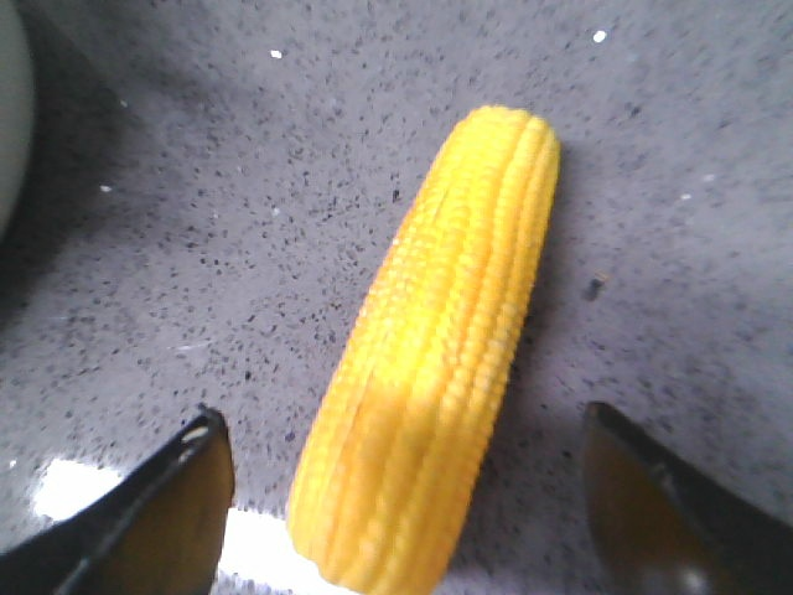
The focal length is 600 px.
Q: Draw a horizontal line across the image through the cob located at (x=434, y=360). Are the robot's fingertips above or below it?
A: Below.
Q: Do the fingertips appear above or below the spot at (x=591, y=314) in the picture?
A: Below.
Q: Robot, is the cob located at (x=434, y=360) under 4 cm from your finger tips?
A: No.
